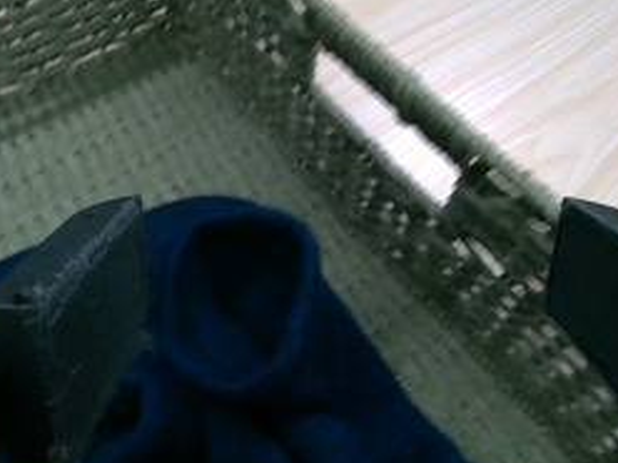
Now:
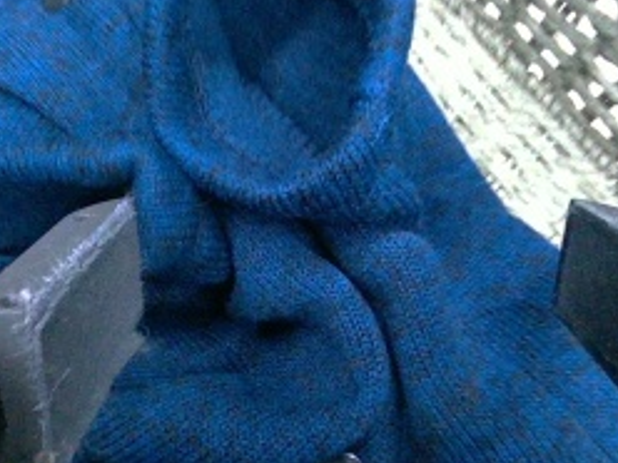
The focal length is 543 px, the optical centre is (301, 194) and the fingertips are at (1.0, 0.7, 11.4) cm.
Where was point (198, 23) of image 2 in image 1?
[187, 283]
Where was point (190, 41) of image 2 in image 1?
[186, 289]
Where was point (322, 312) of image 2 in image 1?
out of view
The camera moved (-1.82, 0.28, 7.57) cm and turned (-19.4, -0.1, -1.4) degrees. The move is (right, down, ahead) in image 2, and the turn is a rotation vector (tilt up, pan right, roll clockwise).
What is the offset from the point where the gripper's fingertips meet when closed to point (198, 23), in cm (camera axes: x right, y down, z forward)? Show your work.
Match in image 1: (187, 283)
Lens distortion: small
Without the rotation = (187, 283) rotated by (19.4, 0.1, 1.4) degrees = (188, 95)
Shift in y = 95 - 23 = 72 px
Pixels from centre = 95 - 194 = -99 px
Depth = (focal length * move down - pixels from centre * move ahead) / shift = (543 * 0.28 - (-99) * 7.57) / 72 = (152.04 - (-749.43)) / 72 = 901.47 / 72 = 12.5 cm
Right of the camera = (x - centre x) * depth / focal length = (198 - 301) * 12.5 / 543 = -2.4 cm
Down from the camera = (y - centre y) * depth / focal length = (23 - 194) * 12.5 / 543 = -3.9 cm
From the fingertips = (right, down, depth) - fingertips = (-2.4, -3.9, 12.5) - (1.0, 0.7, 11.4) = (-3.4, -4.6, 1.1) cm
Between the fingers? no
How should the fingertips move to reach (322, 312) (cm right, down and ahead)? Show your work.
Match in image 1: out of view, so can't triangulate
Estimated depth: about 12.0 cm
Right of the camera = (x - centre x) * depth / focal length = (322 - 301) * 12.0 / 543 = 0.5 cm
Down from the camera = (y - centre y) * depth / focal length = (312 - 194) * 12.0 / 543 = 2.6 cm
From the fingertips = (right, down, depth) - fingertips = (0.5, 2.6, 12.0) - (1.0, 0.7, 11.4) = (-0.5, 1.9, 0.6) cm
Between the fingers? no
